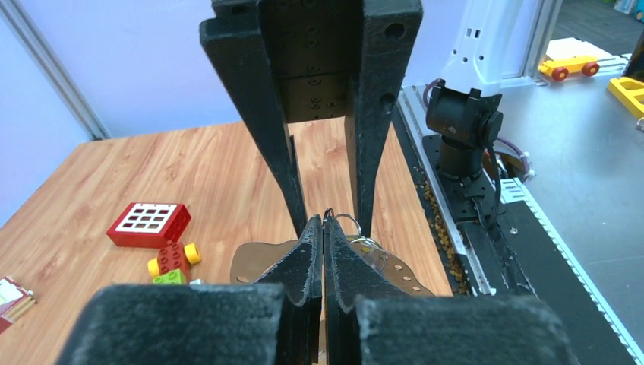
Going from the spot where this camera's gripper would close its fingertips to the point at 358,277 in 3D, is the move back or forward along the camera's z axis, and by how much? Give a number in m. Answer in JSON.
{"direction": "back", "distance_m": 0.066}

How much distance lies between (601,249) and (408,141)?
0.329 metres

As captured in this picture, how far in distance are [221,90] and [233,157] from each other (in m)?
0.209

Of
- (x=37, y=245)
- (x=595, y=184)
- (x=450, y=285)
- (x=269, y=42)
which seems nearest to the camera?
(x=269, y=42)

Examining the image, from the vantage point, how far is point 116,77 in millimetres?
716

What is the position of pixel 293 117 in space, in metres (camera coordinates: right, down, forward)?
(-0.021, -0.040, 0.196)

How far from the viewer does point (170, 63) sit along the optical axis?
0.700 meters

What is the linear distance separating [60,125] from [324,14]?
826 mm

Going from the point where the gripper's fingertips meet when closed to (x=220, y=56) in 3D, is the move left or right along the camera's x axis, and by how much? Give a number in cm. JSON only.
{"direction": "left", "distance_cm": 3.8}

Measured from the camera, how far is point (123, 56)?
688mm

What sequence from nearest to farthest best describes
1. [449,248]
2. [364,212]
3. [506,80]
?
1. [364,212]
2. [449,248]
3. [506,80]

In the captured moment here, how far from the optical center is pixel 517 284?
0.370 m

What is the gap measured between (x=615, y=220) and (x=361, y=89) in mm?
456

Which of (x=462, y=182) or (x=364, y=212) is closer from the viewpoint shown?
(x=364, y=212)

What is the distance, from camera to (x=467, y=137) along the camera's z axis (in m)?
0.420

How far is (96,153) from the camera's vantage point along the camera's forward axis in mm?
708

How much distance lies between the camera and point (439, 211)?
1.558 feet

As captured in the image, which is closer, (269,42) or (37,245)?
(269,42)

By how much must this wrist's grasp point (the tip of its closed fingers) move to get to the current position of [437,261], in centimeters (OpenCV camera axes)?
(13.6, 7.6, 25.6)

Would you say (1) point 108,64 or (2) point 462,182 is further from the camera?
(1) point 108,64

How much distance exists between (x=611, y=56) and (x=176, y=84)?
96.7 cm

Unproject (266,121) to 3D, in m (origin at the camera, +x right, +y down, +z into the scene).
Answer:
(-0.027, -0.028, 0.144)

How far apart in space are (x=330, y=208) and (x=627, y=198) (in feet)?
1.325

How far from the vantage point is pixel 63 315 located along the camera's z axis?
41.5cm

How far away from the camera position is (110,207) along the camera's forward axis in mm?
562

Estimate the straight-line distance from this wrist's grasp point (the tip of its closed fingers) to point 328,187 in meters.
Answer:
0.384

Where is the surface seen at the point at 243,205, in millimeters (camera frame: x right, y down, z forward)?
(-135, 32, 524)
